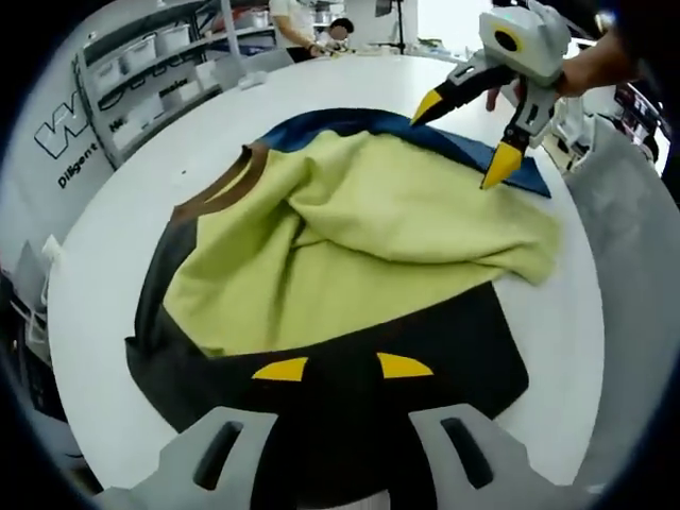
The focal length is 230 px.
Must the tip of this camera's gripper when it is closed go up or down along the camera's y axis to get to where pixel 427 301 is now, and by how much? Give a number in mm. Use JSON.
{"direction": "up", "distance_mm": 20}

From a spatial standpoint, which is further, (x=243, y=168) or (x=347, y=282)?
(x=243, y=168)

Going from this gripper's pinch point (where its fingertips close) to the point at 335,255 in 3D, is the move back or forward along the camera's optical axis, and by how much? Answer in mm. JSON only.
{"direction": "forward", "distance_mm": 40}

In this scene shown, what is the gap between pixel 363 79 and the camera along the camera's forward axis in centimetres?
52.3

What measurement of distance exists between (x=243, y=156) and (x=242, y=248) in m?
0.16

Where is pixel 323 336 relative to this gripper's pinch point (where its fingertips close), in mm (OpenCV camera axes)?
(-10, -1, 6)

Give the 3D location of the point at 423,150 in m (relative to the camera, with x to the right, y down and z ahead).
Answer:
(0.097, -0.128, 0.245)

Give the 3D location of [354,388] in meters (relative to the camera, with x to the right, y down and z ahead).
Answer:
(0.005, 0.072, 0.106)

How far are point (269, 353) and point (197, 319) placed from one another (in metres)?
0.06

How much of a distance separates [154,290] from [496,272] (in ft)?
0.95

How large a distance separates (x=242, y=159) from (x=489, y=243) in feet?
0.93

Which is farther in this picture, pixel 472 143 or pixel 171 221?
pixel 472 143

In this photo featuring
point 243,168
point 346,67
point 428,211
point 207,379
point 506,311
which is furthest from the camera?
point 346,67

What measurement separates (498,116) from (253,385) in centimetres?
61.5

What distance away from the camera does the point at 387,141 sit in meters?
0.26

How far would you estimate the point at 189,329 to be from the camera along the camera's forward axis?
0.12m

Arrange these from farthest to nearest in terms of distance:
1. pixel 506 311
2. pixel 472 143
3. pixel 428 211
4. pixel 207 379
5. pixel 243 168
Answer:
pixel 472 143 > pixel 243 168 > pixel 428 211 > pixel 506 311 > pixel 207 379

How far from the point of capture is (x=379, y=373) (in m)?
0.09

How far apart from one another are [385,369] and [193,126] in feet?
2.26

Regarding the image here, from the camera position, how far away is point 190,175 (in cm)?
26.8

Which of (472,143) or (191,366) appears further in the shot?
(472,143)

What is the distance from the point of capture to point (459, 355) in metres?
0.12

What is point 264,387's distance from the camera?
2.95 inches

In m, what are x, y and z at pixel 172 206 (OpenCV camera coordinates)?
(-0.226, -0.063, 0.229)

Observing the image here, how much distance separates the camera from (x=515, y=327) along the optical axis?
121 millimetres

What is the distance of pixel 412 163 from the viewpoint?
22.9 centimetres

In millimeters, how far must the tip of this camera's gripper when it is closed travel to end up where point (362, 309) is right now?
26
